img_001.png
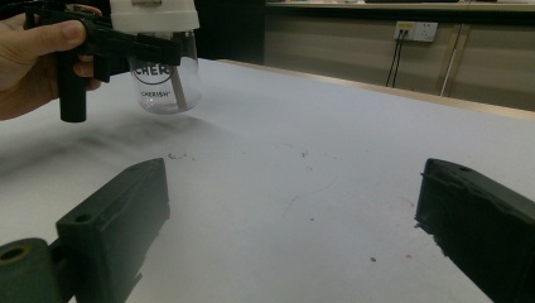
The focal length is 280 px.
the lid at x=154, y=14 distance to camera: 250 millimeters.
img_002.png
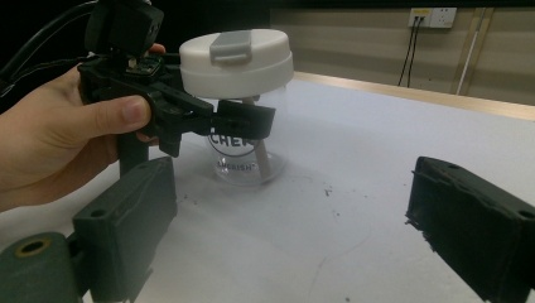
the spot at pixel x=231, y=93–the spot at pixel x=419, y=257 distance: 154 millimeters.
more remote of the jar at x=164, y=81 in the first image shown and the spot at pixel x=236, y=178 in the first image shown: The jar at x=164, y=81 in the first image shown.
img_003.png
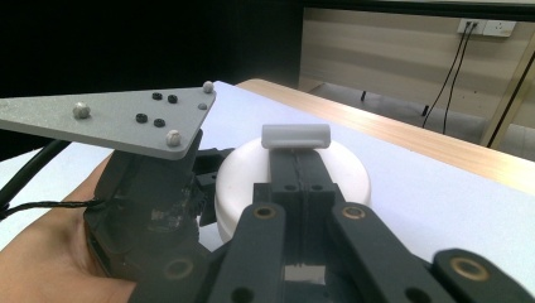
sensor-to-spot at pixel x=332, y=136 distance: 375 millimeters.
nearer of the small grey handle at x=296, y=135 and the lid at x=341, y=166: The small grey handle.
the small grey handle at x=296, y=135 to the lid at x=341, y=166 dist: 34 millimeters.
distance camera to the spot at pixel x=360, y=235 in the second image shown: 182 millimeters.
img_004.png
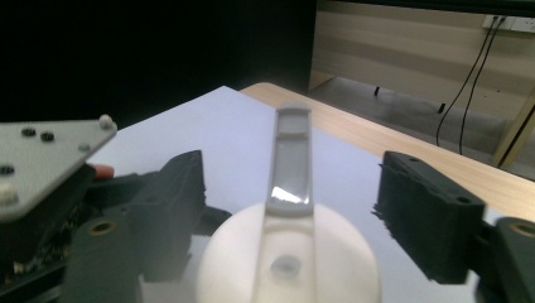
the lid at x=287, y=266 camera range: 117 millimeters.
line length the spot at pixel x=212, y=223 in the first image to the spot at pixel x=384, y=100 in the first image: 308 millimeters.
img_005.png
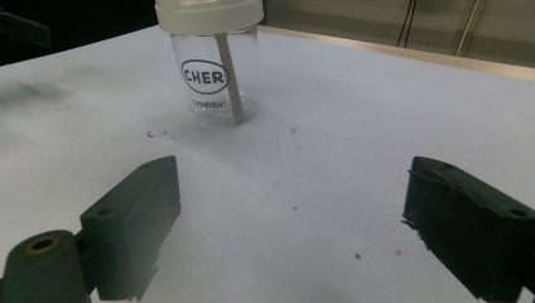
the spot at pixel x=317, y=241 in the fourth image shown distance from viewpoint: 124 millimeters.
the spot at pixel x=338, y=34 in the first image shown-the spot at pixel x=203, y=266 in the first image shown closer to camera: The spot at pixel x=203, y=266 in the first image shown.
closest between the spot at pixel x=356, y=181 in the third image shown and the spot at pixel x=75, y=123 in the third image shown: The spot at pixel x=75, y=123 in the third image shown.
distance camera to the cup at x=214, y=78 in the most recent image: 218 millimeters.
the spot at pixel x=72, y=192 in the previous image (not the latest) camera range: 120 millimeters.
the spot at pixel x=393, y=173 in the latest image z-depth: 193 millimeters.
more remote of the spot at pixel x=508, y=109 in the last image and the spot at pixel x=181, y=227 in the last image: The spot at pixel x=508, y=109 in the last image.
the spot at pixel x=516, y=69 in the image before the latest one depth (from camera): 1036 millimeters.
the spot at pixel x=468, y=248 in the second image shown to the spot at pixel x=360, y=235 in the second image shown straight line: 115 millimeters.
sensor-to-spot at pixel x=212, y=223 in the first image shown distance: 193 millimeters.
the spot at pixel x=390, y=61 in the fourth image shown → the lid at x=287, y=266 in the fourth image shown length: 1397 millimeters.
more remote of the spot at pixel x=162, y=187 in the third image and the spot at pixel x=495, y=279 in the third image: The spot at pixel x=162, y=187 in the third image.
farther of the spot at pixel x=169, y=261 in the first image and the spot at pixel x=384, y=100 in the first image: The spot at pixel x=384, y=100 in the first image.
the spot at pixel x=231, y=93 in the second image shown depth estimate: 175 millimeters.
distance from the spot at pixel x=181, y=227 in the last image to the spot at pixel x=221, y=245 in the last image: 30 millimeters.
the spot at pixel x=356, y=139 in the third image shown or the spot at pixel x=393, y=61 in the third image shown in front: The spot at pixel x=356, y=139 in the third image shown.
